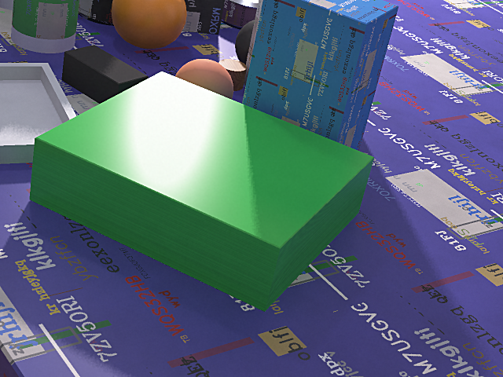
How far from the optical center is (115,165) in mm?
724

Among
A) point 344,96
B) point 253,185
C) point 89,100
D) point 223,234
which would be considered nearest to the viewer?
point 223,234

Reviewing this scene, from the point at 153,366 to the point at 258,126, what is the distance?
260mm

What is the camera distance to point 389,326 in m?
0.712

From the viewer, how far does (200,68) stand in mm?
902

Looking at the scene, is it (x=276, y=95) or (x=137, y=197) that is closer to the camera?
(x=137, y=197)

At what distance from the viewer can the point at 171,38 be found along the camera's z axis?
1032 millimetres

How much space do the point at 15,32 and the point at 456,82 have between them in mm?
488

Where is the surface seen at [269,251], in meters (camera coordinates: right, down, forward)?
(0.012, 0.043, 0.676)

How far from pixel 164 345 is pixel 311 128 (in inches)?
10.46

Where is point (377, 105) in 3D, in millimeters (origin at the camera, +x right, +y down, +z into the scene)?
(131, -86, 1039)

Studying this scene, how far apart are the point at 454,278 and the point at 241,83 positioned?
329 mm

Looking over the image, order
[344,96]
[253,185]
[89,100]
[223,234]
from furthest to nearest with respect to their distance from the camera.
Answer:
[89,100] → [344,96] → [253,185] → [223,234]

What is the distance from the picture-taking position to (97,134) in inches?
29.84

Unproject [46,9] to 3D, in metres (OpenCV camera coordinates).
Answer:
(-0.199, -0.174, 0.973)

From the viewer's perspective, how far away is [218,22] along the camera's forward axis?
1115 mm

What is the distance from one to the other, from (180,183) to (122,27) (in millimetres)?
352

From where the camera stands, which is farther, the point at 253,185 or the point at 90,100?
the point at 90,100

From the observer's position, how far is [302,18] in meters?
0.805

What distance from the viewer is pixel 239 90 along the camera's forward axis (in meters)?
1.007

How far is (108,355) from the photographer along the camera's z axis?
0.630 m

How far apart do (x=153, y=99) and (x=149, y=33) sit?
207 millimetres

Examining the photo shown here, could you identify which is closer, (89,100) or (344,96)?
(344,96)
